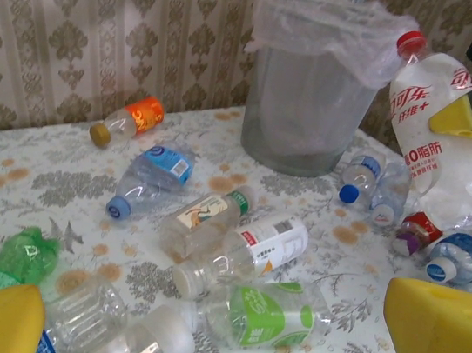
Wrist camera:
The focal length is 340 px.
Question: How far are the tips of the gripper jaws from the green-labelled bottle at pixel (26,258) (inches)? No need to be exact.
Answer: ~13 in

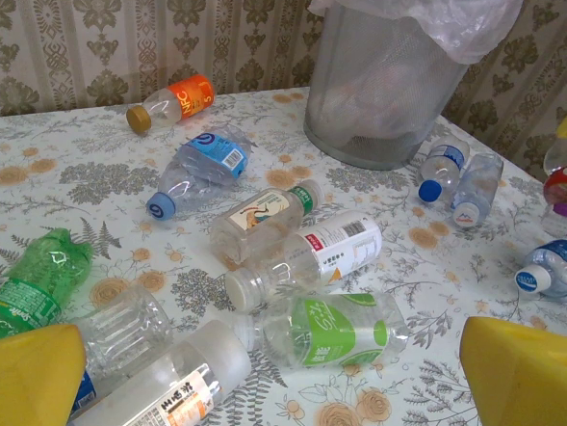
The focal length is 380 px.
Question: How far are the tips of the gripper jaws from the green-labelled bottle at pixel (24,302) (inches)? No need to be exact.
Answer: ~11 in

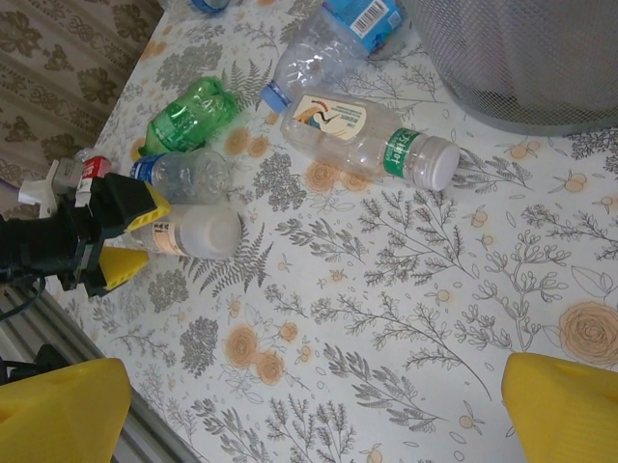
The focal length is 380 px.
Question: How far are the tips of the gripper jaws from the white-capped bottle at pixel (352,134) (inches)? No need to be exact.
Answer: ~10 in

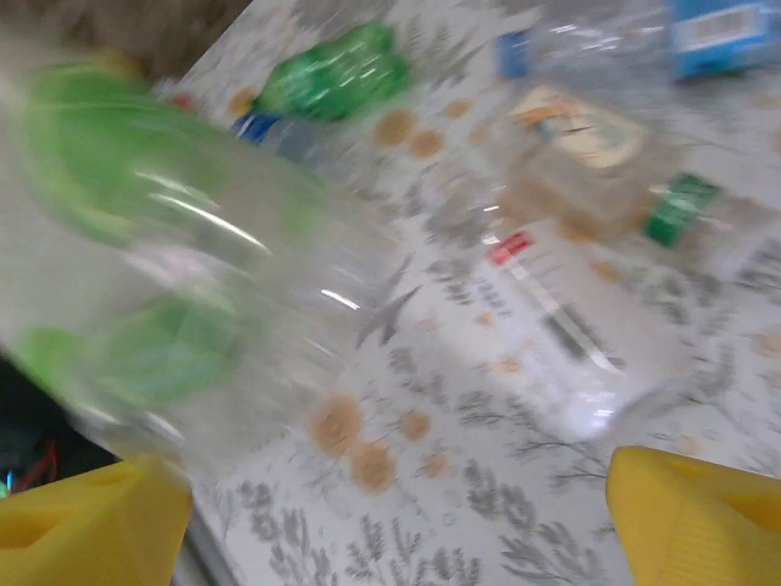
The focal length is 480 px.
Question: How far are the tips of the gripper jaws from the white label at pixel (598,137) (inches)? No need to be exact.
Answer: ~9 in

